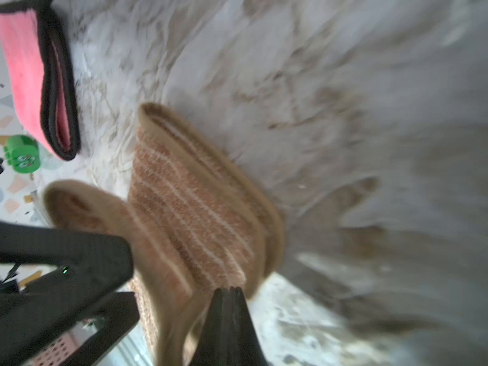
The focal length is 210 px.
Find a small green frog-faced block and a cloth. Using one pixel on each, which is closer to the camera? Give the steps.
Small green frog-faced block: pixel (21, 149), depth ≈ 36.4 cm
Cloth: pixel (200, 225), depth ≈ 10.4 cm
Compare the depths: 10.4 < 36.4
Closer to the camera: cloth
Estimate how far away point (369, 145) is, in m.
0.071
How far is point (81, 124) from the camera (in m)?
0.228
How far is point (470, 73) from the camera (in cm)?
5.4
